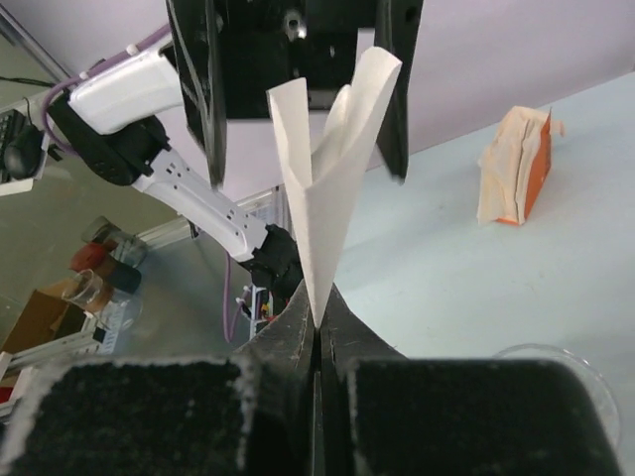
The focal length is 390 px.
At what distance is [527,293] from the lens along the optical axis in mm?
549

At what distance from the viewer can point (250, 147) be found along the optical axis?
33.93 inches

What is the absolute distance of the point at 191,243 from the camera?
94.6cm

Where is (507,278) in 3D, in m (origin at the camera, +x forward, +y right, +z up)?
(0.575, 0.276, -0.056)

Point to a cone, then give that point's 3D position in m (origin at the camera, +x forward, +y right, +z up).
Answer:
(332,188), at (0.091, 0.003, 0.012)

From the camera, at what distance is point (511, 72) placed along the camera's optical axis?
768 mm

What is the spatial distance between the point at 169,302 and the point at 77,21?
1.807 ft

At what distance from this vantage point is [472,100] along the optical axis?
807 mm

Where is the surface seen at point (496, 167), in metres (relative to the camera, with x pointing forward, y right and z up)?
(0.585, 0.265, 0.111)

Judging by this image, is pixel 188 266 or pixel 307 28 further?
pixel 188 266

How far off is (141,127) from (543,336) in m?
0.586

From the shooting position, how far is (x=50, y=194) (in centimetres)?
216.3

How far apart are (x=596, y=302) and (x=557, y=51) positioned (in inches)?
20.35

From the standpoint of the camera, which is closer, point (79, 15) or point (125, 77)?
point (125, 77)

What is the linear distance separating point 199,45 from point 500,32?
2.345 ft

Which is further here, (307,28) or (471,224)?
(471,224)

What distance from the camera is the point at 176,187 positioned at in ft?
1.725

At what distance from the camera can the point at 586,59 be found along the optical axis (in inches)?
29.82
